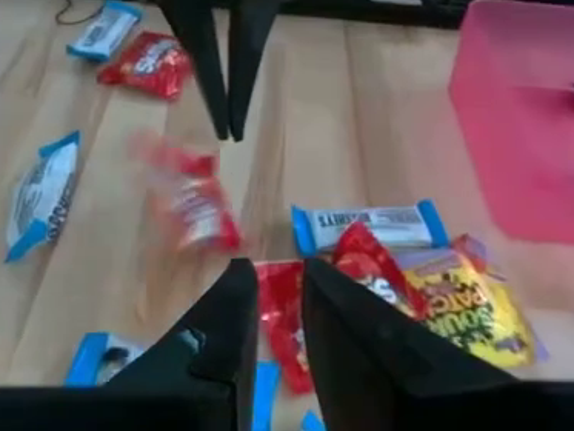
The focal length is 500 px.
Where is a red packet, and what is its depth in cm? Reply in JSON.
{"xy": [280, 273], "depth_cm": 27.2}
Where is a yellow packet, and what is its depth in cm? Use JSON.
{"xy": [476, 317], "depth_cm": 25.0}
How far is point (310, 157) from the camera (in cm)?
34.4
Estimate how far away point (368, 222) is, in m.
0.291
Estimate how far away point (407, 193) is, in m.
0.328
